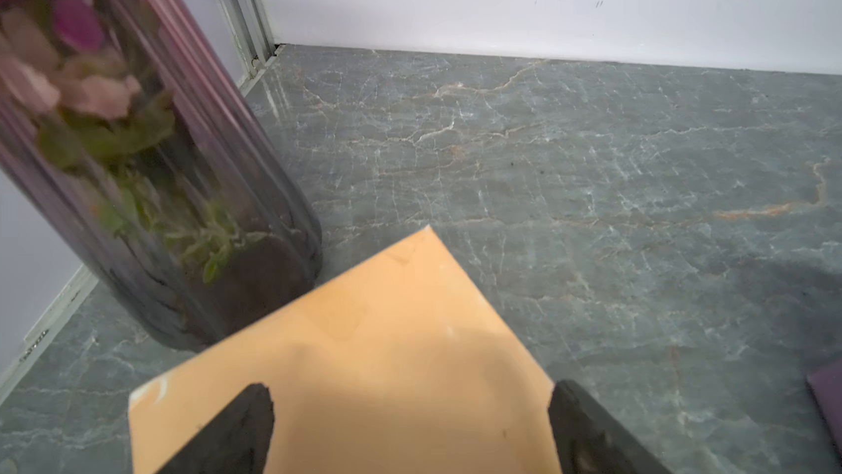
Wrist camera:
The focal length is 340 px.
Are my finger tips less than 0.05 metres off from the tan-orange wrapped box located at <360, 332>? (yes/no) yes
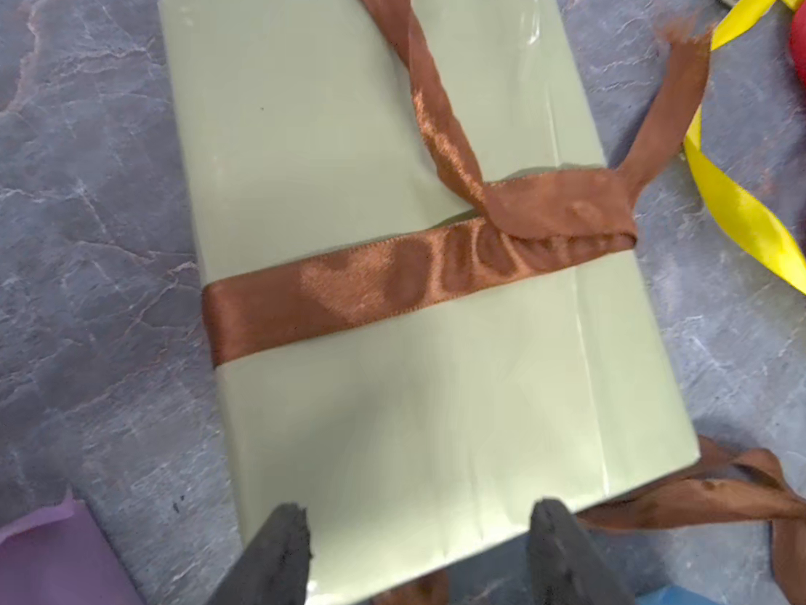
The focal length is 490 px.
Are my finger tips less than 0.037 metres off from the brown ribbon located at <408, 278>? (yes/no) no
